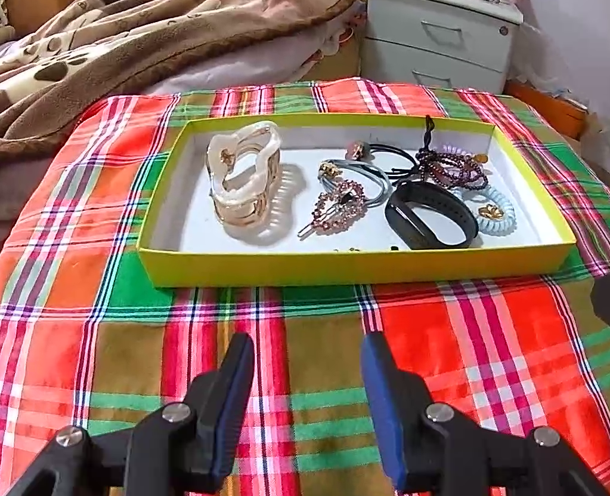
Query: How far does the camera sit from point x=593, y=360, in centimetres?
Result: 17 centimetres
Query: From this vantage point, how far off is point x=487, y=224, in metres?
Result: 0.24 metres
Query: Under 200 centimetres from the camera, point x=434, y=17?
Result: yes
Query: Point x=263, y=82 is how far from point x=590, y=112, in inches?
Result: 47 inches
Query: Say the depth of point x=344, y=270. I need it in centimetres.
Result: 20 centimetres
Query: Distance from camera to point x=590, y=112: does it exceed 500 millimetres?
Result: yes
